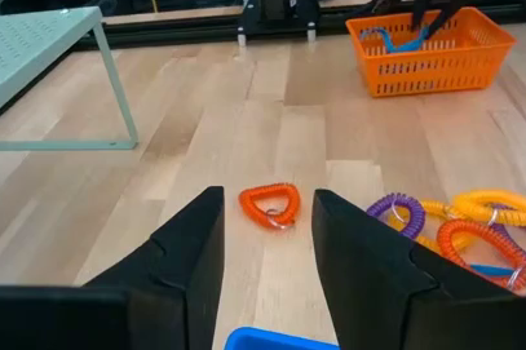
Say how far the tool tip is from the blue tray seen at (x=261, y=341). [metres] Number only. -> 0.125
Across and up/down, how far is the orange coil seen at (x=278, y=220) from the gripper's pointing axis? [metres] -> right: 0.032, down: 0.126
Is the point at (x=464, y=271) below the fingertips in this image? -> yes
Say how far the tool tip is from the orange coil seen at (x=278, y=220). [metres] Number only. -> 0.236
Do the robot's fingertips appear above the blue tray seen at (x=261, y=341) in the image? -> yes
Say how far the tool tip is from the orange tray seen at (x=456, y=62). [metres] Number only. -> 0.413
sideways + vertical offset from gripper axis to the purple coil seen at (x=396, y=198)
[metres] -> right: 0.122, down: 0.103
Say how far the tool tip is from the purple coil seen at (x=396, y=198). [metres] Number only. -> 0.250
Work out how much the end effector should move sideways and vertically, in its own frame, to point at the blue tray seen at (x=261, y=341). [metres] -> right: 0.007, down: 0.109
